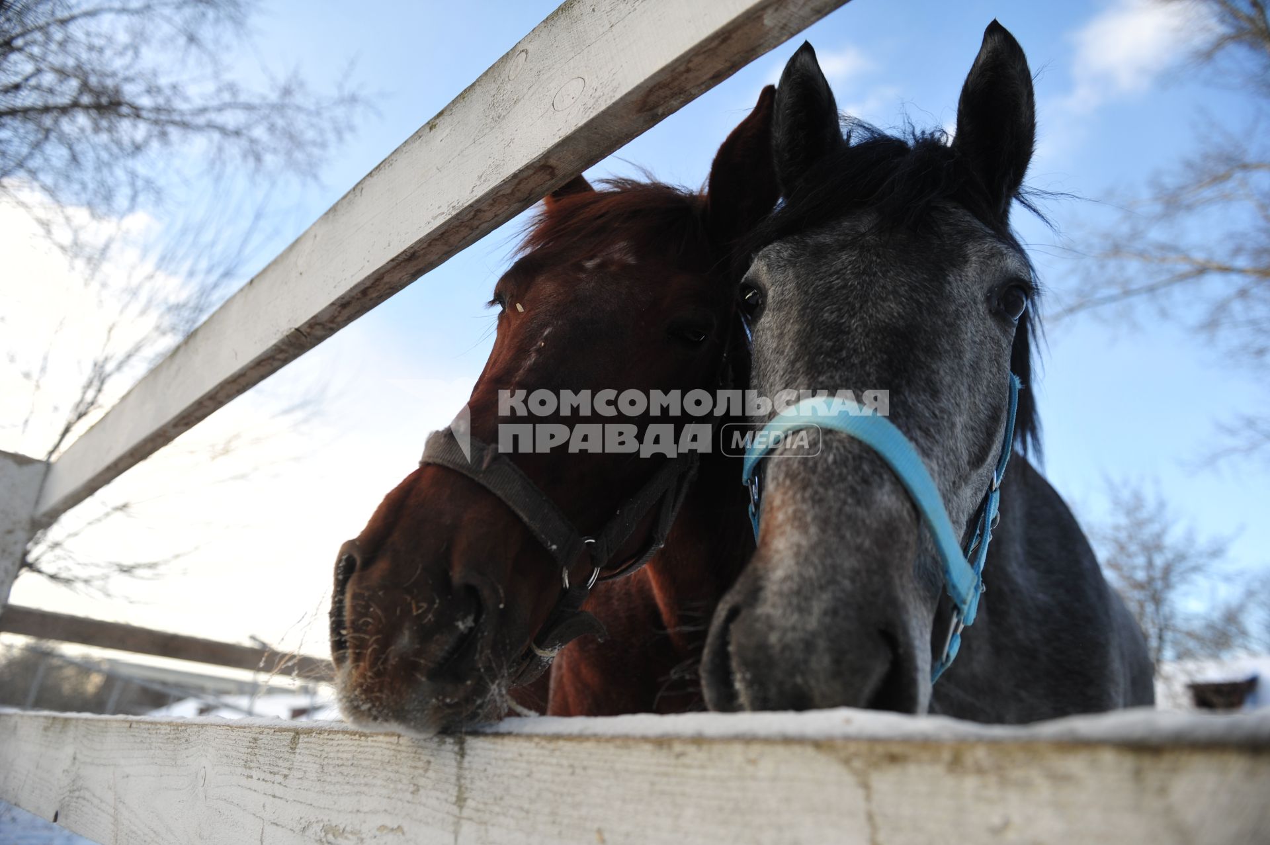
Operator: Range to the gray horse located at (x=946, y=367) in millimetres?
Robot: 887 mm
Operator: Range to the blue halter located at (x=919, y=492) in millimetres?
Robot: 773 mm
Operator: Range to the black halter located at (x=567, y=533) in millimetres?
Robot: 930 mm
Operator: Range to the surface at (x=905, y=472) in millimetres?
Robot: 772 mm
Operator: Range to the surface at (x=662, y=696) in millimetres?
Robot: 1212 mm
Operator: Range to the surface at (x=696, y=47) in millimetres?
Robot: 762 mm
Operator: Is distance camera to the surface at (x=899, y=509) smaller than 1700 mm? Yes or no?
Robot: yes
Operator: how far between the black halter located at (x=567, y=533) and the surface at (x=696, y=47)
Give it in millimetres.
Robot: 483 mm
